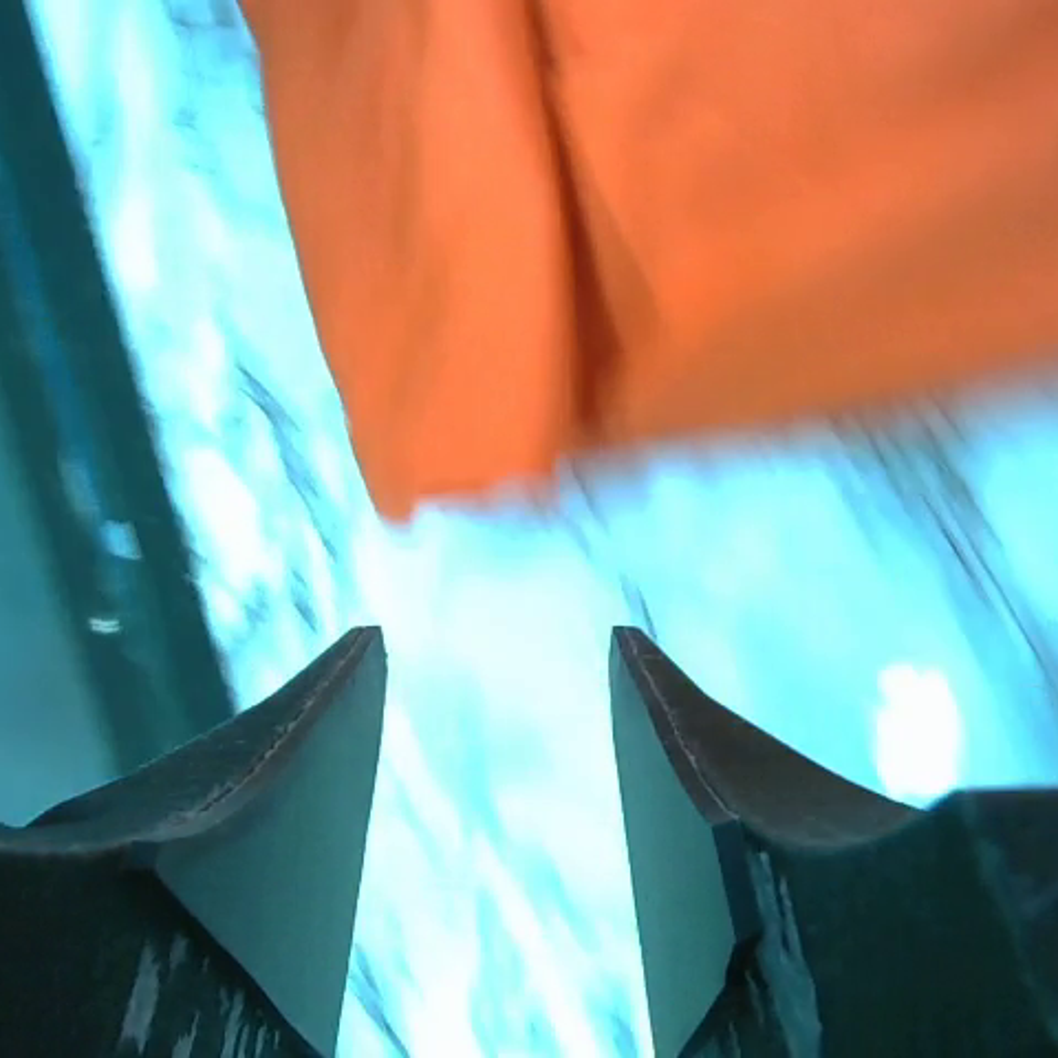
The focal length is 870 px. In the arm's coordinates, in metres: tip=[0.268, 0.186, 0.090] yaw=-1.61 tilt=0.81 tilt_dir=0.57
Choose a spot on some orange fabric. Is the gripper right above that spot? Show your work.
Orange fabric: at (596, 225)
Where the gripper would land: (655, 557)
Error right in the picture ≈ -0.008 m
Error up in the picture ≈ 0.074 m
Picture right, in the arm's axes = (cos(yaw), sin(yaw)) = (cos(-1.61), sin(-1.61)) = (-0.039, -0.999)
Picture up, in the arm's axes = (-sin(yaw), cos(yaw)) = (0.999, -0.039)
Move = error right × picture right + error up × picture up = -0.008 × (-0.039, -0.999) + 0.074 × (0.999, -0.039) = (0.074, 0.005) m
New position = tip + move = (0.268, 0.186) + (0.074, 0.005) = (0.342, 0.191) m
Distance to move = √(0.074² + 0.005²) = 0.074 m
Lined up (within 0.02 m)? 0.074 ≥ 0.02, so no
